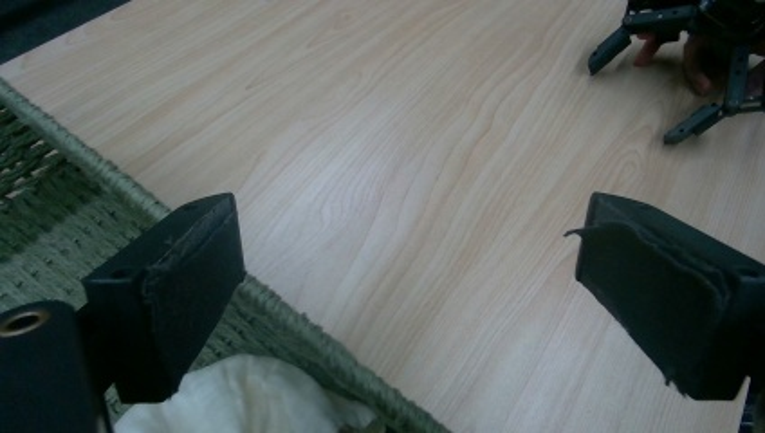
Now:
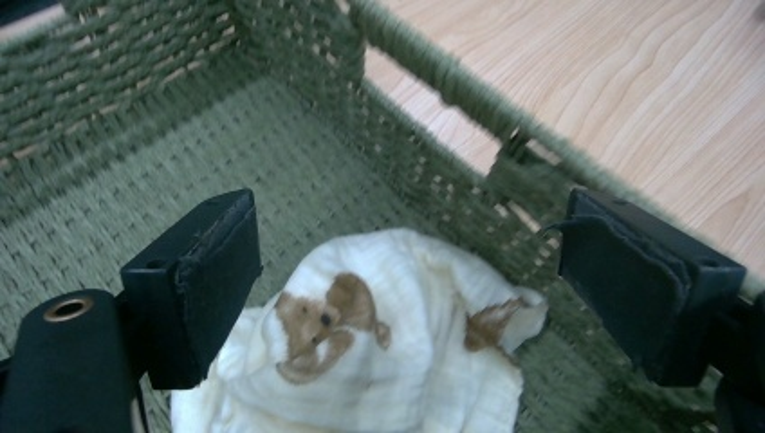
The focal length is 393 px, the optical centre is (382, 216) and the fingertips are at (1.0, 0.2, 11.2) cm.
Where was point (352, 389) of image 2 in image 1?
out of view
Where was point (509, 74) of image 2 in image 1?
[357, 156]
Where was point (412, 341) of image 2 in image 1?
out of view
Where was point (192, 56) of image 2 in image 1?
[10, 187]
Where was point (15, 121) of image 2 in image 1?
out of view
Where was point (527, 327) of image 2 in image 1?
out of view
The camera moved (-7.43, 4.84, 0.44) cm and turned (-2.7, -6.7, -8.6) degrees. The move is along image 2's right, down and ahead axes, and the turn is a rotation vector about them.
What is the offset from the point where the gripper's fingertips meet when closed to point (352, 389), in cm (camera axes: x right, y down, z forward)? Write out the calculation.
In image 1: out of view, so can't triangulate
Depth ≈ 17.1 cm
Right of the camera = (x − centre x) × depth / focal length = (352 − 382) × 17.1 / 393 = -1.3 cm
Down from the camera = (y − centre y) × depth / focal length = (389 − 216) × 17.1 / 393 = 7.5 cm
Offset = (right, down, depth) − fingertips = (-1.3, 7.5, 17.1) − (1.0, 0.2, 11.2) = (-2.3, 7.3, 5.9) cm
If I closed now, would that point be between the fingertips? no
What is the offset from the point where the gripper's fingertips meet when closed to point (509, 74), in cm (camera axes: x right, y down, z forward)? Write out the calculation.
In image 1: (357, 156)
Lens distortion: small
With the camera's turn undone = (357, 156) rotated by (2.7, 6.7, 8.6) degrees = (414, 137)
Parallax in x = 414 − 509 = -95 px
Pixels from centre = 414 − 382 = 32 px
Depth = (focal length × move right − pixels from centre × move ahead) / parallax = (393 × (-7.43) − 32 × 0.44) / (-95) = (-2919.99 − 14.08) / (-95) = -2934.07 / (-95) = 30.9 cm
Right of the camera = (x − centre x) × depth / focal length = (509 − 382) × 30.9 / 393 = 10.0 cm
Down from the camera = (y − centre y) × depth / focal length = (74 − 216) × 30.9 / 393 = -11.2 cm
Offset = (right, down, depth) − fingertips = (10.0, -11.2, 30.9) − (1.0, 0.2, 11.2) = (9.0, -11.4, 19.7) cm
If I closed now, would that point be between the fingertips? no
